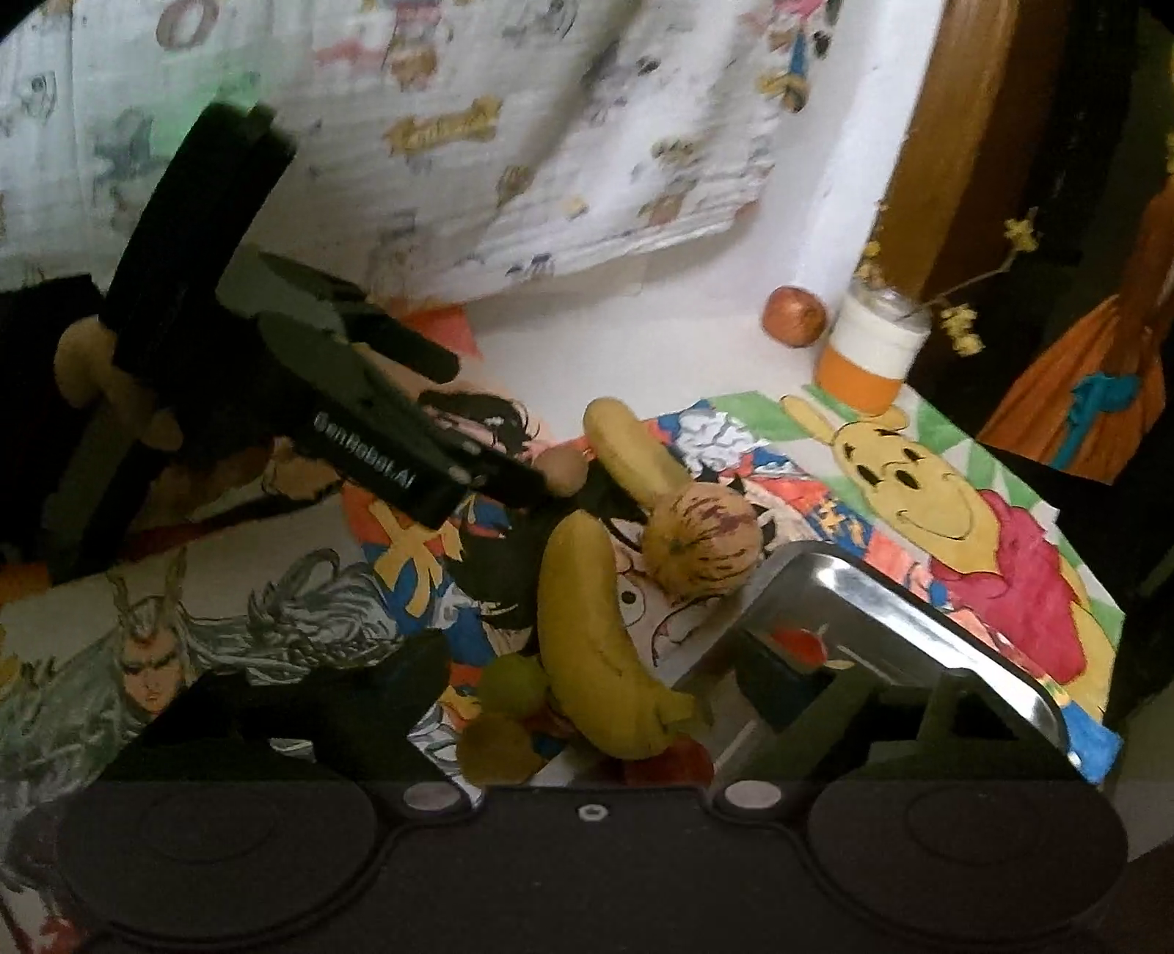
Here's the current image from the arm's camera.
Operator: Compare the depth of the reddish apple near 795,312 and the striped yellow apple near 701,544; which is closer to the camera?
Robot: The striped yellow apple.
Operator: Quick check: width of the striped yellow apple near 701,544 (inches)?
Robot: ~2.2 inches.
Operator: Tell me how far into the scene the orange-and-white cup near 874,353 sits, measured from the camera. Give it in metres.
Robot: ~0.409 metres.
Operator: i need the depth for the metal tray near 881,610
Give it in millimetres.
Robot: ~263 millimetres.
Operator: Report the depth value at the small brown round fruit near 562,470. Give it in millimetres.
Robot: ~277 millimetres.
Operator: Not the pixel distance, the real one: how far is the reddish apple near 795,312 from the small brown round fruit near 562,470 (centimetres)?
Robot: ~35.4 centimetres.
